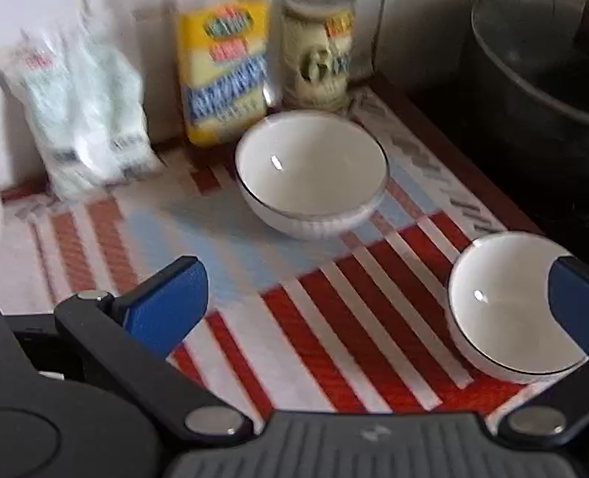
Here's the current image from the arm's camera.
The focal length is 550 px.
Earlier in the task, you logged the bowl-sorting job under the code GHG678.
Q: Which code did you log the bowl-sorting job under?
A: The code GHG678
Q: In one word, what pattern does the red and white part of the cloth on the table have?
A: Stripes
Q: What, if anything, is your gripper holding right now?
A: My gripper is open and isn't holding anything.
Q: Please tell me the depth of point (250,184) as seen from the camera.
A: 17 in.
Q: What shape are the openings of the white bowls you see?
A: The openings of the white bowls are round.
